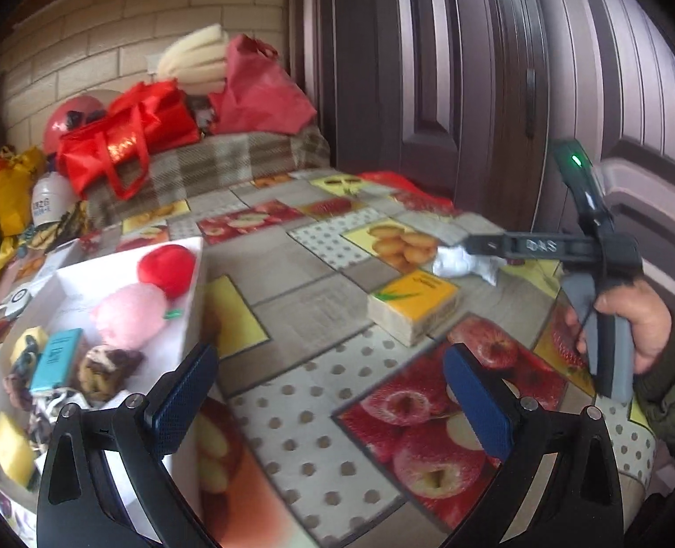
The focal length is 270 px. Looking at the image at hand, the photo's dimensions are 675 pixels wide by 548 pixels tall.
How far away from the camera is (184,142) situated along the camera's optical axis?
58.7cm

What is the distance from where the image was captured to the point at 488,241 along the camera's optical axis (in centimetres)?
20.0

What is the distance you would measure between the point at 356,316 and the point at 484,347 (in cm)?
11.6

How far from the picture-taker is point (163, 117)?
490mm

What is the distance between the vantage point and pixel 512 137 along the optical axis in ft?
1.32

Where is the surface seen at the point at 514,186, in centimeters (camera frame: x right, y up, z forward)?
(35.7, 17.4, 44.2)

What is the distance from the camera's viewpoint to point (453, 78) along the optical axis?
55.5cm

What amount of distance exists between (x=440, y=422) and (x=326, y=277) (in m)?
0.19

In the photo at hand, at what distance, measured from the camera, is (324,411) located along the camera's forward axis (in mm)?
159

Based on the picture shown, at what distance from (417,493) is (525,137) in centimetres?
56.6

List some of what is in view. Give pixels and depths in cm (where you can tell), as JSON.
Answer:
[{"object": "yellow-topped sponge block", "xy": [416, 305], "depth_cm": 20.4}, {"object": "red ball", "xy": [169, 268], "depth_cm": 22.5}, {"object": "pink plush", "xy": [132, 312], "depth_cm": 17.2}, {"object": "teal packet", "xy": [57, 358]}, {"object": "white box", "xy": [195, 292], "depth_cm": 20.6}, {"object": "dark door", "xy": [467, 94], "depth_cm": 53.7}]

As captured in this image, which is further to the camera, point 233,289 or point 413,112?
point 413,112

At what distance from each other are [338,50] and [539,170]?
673 mm

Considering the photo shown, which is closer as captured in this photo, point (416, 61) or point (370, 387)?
point (370, 387)

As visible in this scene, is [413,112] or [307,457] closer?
[307,457]

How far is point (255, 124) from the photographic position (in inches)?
25.23

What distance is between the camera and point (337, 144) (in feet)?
2.62

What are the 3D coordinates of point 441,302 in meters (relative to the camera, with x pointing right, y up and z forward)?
(0.084, -0.023, 0.208)
